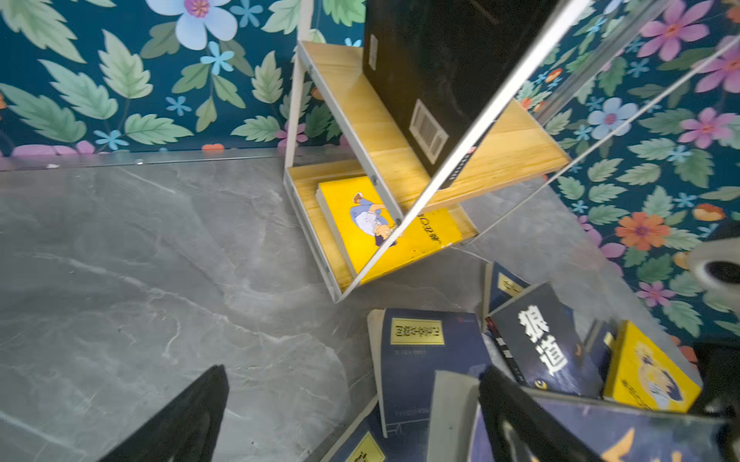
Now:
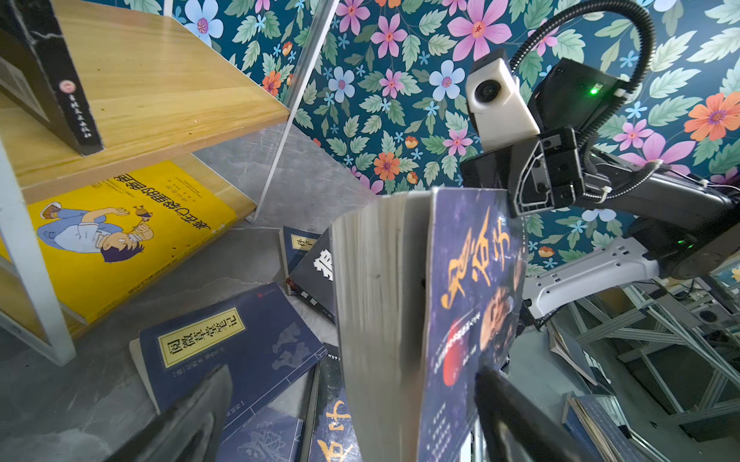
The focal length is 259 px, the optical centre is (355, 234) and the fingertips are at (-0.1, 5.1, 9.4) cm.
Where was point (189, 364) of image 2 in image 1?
[403, 350]
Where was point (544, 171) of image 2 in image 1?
out of view
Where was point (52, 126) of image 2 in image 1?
[431, 166]
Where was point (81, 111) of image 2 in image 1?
[463, 164]
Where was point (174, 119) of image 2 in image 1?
[483, 162]
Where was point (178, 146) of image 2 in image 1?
[487, 188]
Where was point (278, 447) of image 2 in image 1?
out of view
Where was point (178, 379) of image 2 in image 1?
[396, 358]
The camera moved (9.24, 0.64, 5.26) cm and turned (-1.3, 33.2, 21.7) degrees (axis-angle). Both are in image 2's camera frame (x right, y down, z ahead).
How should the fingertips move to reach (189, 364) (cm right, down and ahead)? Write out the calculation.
In image 1: (403, 350)
Lens distortion: small
Corrected for the turn = (403, 350) rotated by (1.3, -33.2, -21.7) degrees = (292, 348)
Parallax in x = 292 - 189 = 103 px
Pixels from centre = 292 - 355 = -63 px
Depth = (focal length · move right - pixels from centre · move ahead) / parallax = (259 · 9.24 - (-63) · 5.26) / 103 = (2393.16 - (-331.38)) / 103 = 2724.54 / 103 = 26.5 cm
Right of the camera ≈ -17.0 cm
Down from the camera ≈ 12.4 cm
Offset = (right, down, depth) - fingertips = (-17.0, 12.4, 26.5) - (-0.1, 5.1, 9.4) = (-16.9, 7.3, 17.1) cm
Between the fingers? no
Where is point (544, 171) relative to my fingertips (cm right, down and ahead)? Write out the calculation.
In image 1: out of view, so can't triangulate
Depth ≈ 23.7 cm
Right of the camera ≈ 17.4 cm
Down from the camera ≈ -5.4 cm
Offset = (right, down, depth) - fingertips = (17.4, -5.4, 23.7) - (-0.1, 5.1, 9.4) = (17.5, -10.5, 14.3) cm
Between the fingers? no
